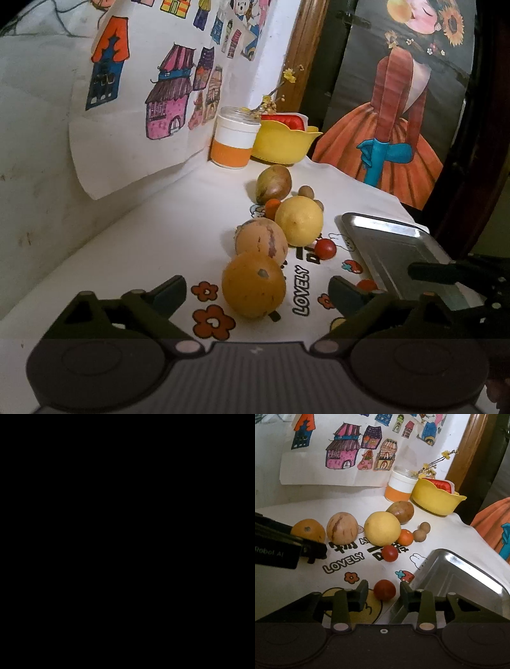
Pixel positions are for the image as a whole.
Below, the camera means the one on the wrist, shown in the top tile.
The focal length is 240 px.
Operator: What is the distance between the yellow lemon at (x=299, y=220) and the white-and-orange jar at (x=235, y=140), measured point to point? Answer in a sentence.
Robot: The distance separating the yellow lemon at (x=299, y=220) and the white-and-orange jar at (x=235, y=140) is roughly 24.1cm.
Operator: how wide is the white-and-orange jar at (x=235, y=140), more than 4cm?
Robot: yes
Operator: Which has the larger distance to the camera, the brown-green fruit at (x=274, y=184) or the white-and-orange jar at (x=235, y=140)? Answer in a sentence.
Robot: Depth comparison of the brown-green fruit at (x=274, y=184) and the white-and-orange jar at (x=235, y=140): the farther is the white-and-orange jar.
